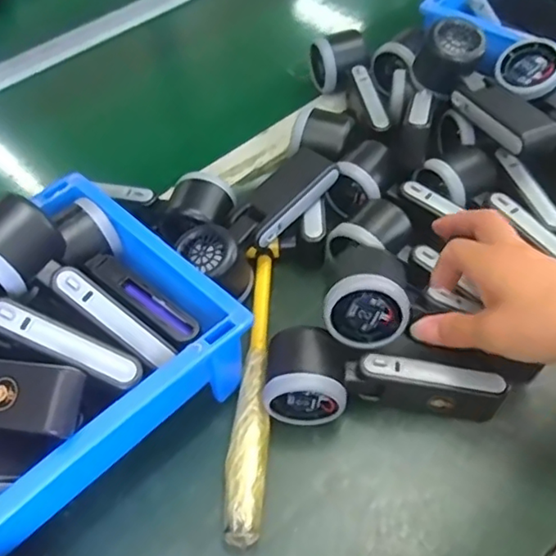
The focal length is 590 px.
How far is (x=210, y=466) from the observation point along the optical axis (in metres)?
0.421

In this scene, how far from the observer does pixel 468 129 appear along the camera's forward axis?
0.557 metres

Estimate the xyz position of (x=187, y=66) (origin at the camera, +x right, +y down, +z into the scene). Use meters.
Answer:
(-0.206, -0.479, 1.375)

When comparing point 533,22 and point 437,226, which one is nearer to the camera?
point 437,226

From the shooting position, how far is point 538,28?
700 millimetres

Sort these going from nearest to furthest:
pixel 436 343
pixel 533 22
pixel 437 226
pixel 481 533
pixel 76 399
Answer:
pixel 76 399
pixel 481 533
pixel 436 343
pixel 437 226
pixel 533 22

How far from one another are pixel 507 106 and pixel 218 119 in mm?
1033

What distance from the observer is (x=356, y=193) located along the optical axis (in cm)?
53.8

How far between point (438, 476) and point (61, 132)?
131.9cm

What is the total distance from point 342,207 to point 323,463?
248 mm

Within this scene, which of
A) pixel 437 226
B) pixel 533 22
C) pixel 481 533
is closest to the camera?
pixel 481 533

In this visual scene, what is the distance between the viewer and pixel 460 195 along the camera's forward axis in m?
0.518

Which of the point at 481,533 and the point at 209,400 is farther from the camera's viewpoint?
the point at 209,400

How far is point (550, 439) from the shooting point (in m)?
0.423

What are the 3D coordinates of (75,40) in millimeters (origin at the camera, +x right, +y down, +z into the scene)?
(-259, -303, 772)

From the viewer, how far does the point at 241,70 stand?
1.390 metres

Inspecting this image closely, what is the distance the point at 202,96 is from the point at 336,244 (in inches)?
40.74

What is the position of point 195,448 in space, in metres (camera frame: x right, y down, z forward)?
(-0.061, 0.125, 0.429)

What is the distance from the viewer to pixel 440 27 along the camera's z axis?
56.5cm

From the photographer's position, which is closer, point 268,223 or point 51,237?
point 51,237

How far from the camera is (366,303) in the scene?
1.348 ft

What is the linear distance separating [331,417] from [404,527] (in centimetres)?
8.8

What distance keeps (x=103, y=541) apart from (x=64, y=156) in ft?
4.155
